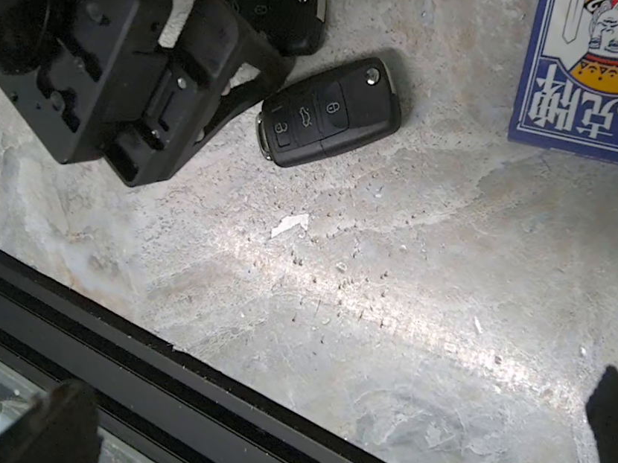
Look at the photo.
width of the black car key at (339, 109)? In mm, please.
36 millimetres
So how long's the black car key at (339, 109)? In mm, please.
67 millimetres
